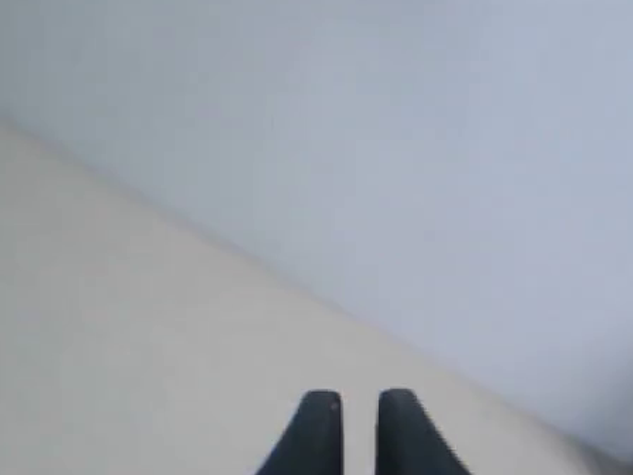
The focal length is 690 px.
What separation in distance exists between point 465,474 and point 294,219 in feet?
2.15

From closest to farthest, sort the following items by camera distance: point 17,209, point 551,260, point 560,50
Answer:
point 560,50, point 551,260, point 17,209

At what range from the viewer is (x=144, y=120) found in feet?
2.50

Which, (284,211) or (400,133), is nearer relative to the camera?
(400,133)

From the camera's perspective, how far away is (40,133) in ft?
2.74

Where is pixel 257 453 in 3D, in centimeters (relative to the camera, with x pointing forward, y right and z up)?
(60.6, -5.0, -18.7)

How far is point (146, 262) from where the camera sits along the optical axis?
74.1cm

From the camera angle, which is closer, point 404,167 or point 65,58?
point 404,167

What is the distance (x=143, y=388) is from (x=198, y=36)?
1.094ft

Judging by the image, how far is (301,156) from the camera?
2.285 feet

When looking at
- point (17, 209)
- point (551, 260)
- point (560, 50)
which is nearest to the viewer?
point (560, 50)

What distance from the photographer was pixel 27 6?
0.76 metres

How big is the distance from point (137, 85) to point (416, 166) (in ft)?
1.01

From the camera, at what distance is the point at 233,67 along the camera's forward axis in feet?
2.23

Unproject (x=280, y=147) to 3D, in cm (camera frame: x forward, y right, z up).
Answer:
(70.3, -3.6, 9.0)

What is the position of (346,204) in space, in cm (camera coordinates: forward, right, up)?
(70.1, 3.1, 3.4)

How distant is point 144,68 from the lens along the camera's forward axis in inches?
28.72

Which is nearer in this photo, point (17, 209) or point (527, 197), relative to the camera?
point (527, 197)

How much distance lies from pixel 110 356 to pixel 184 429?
0.10 meters

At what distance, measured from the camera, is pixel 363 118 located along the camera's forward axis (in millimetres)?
645

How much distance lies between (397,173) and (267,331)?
0.21 metres

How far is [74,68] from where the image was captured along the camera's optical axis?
2.529 ft

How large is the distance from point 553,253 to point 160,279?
1.285ft
